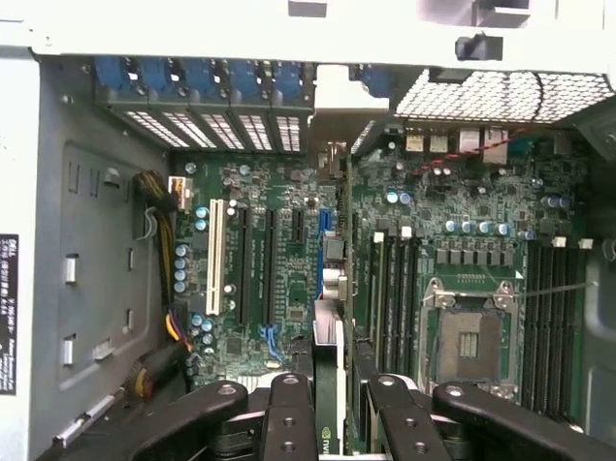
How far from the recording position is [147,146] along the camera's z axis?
256mm

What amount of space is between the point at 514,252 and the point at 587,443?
24.3cm

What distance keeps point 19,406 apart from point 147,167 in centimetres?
15.7

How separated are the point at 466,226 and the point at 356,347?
0.604ft

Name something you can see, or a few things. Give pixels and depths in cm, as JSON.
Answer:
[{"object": "bare processor socket", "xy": [471, 338], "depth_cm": 29.4}, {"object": "green motherboard", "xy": [463, 212], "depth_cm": 29.6}, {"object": "gpu", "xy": [330, 368], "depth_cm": 13.5}]

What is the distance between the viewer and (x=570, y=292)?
29.4cm

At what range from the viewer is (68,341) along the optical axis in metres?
0.174

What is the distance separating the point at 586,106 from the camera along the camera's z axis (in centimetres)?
22.5

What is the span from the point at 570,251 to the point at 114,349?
0.329m

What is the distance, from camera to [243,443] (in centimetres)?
9.5

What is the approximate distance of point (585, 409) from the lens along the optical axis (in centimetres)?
29.0

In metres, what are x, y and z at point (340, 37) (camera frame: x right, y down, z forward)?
(0.012, -0.074, 0.147)

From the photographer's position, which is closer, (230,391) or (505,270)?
(230,391)

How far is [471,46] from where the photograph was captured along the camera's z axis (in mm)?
148

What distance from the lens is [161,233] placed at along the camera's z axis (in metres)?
0.275

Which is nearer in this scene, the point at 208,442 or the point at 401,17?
the point at 208,442

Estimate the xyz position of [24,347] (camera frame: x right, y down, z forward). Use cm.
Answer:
(-11.4, 4.7, 15.0)

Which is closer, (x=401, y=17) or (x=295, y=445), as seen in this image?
(x=295, y=445)
